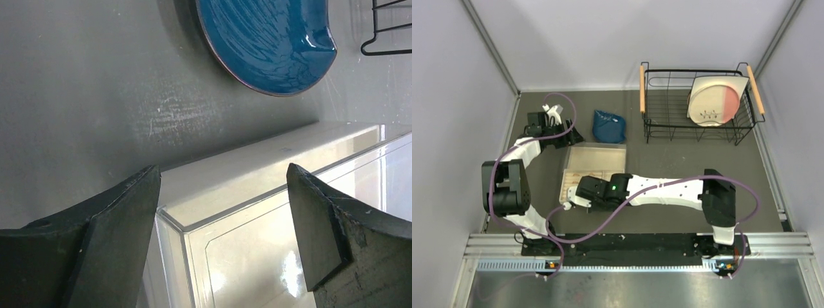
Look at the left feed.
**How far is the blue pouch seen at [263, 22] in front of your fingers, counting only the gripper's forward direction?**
~15.6 centimeters.

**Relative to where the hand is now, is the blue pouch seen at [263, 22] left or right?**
Right.

